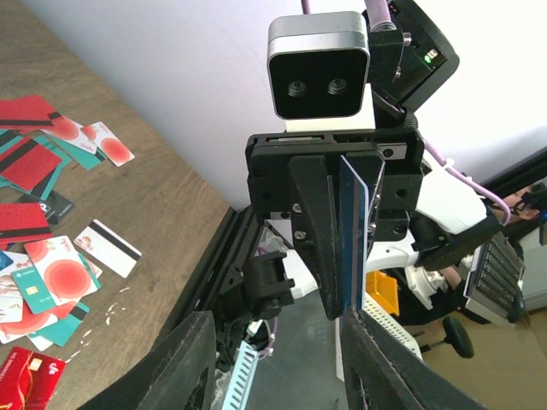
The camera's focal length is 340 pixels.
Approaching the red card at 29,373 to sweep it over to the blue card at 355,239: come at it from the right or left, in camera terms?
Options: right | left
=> left
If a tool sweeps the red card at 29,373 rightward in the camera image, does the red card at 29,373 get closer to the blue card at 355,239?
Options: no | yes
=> yes
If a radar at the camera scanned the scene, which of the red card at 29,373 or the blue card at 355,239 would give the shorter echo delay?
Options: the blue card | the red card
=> the blue card
